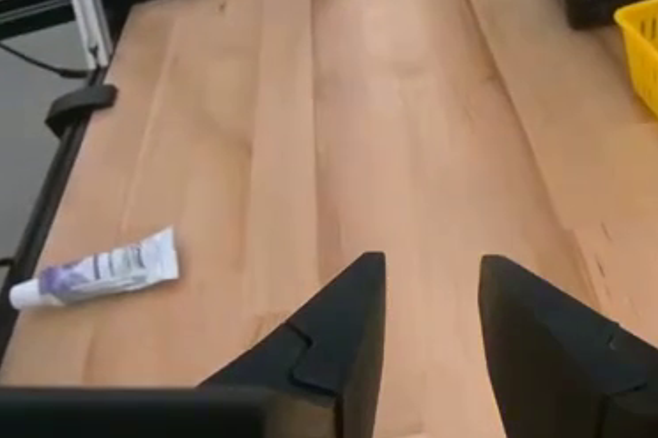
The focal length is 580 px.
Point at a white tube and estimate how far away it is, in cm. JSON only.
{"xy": [128, 269], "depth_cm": 34.2}
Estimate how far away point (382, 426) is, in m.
0.264
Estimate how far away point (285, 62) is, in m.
0.478
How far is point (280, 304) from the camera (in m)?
0.320
